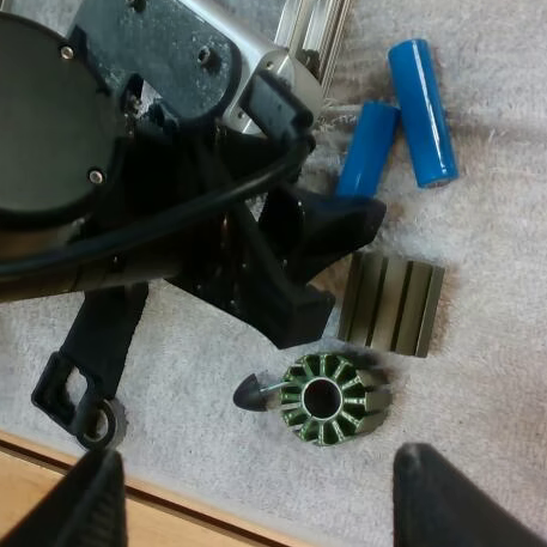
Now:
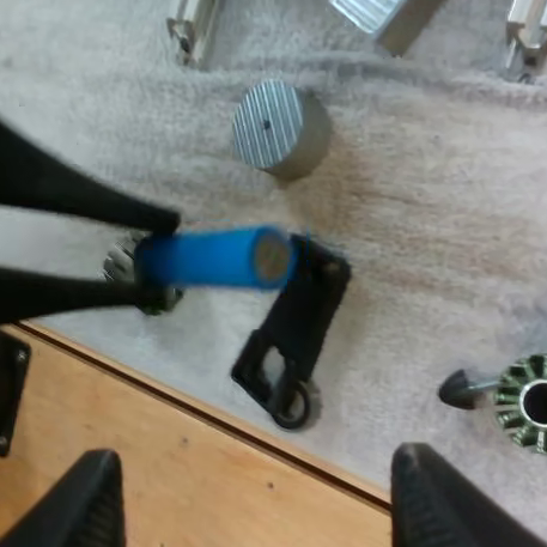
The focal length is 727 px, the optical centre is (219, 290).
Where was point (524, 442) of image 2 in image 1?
[307, 436]
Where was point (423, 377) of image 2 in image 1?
[219, 385]
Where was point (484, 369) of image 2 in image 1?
[272, 371]
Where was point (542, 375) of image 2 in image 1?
[319, 373]
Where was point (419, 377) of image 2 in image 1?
[216, 385]
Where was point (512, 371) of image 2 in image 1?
[293, 371]
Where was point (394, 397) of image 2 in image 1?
[194, 407]
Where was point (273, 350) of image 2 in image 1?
[75, 371]
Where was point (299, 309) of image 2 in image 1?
[99, 327]
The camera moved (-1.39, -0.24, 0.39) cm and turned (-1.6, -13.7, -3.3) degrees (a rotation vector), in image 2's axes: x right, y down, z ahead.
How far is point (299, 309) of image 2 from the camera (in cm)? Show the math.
Match in image 1: (99, 327)
Lens distortion: small
Without the rotation = (99, 327) rotated by (1.6, 13.7, 3.3) degrees = (273, 304)
Disparity in x = 273 - 299 = -26 px
Pixels from centre = 273 - 219 = 54 px
Depth = (focal length · move right - pixels from centre · move ahead) / disparity = (727 · (-1.39) - 54 · 0.39) / (-26) = (-1010.53 - 21.06) / (-26) = -1031.59 / (-26) = 39.7 cm
